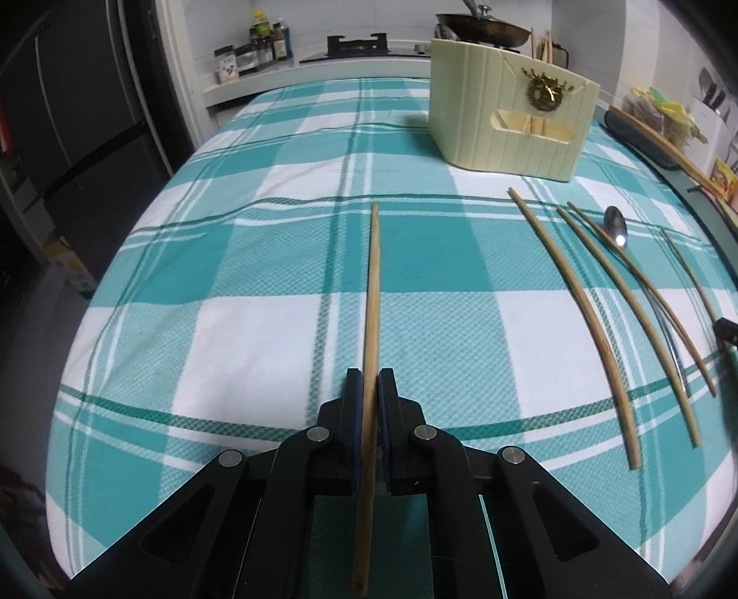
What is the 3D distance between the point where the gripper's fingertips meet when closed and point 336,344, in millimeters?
23

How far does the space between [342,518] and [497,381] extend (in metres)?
0.094

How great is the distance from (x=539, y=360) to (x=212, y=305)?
19.0 centimetres

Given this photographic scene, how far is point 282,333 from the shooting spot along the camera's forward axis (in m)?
0.145

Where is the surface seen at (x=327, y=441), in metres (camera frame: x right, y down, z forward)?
(-0.011, 0.038, 0.074)

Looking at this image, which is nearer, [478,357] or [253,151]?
[478,357]

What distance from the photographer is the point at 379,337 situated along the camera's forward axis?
0.141 metres

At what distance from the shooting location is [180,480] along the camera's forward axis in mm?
97

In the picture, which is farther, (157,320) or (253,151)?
(253,151)

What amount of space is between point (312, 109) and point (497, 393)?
0.471 metres

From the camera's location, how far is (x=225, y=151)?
30.8cm

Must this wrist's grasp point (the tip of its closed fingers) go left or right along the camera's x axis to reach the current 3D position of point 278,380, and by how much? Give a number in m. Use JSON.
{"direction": "left", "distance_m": 0.042}

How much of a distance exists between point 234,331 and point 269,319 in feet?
0.071

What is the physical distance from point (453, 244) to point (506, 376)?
0.092m

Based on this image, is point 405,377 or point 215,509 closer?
point 215,509

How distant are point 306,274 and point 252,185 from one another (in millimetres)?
139

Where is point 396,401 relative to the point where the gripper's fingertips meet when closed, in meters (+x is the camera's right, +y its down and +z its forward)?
(0.011, -0.002, -0.037)

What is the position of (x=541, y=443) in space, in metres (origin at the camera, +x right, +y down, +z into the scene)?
(0.081, 0.064, 0.103)

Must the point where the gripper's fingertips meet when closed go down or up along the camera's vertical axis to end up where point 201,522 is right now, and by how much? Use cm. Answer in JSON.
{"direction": "down", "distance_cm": 1.8}

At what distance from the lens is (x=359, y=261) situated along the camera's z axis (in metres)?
0.172

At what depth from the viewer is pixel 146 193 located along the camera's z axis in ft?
2.123

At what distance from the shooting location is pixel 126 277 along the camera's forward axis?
0.181m

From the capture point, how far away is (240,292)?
0.533ft

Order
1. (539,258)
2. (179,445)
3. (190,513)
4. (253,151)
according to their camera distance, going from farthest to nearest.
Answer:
(253,151), (539,258), (179,445), (190,513)

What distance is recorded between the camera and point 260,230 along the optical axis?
19.5 centimetres

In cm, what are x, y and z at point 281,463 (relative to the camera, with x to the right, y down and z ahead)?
(-2.2, 4.1, 6.3)

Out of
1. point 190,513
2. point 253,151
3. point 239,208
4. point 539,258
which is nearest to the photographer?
point 190,513
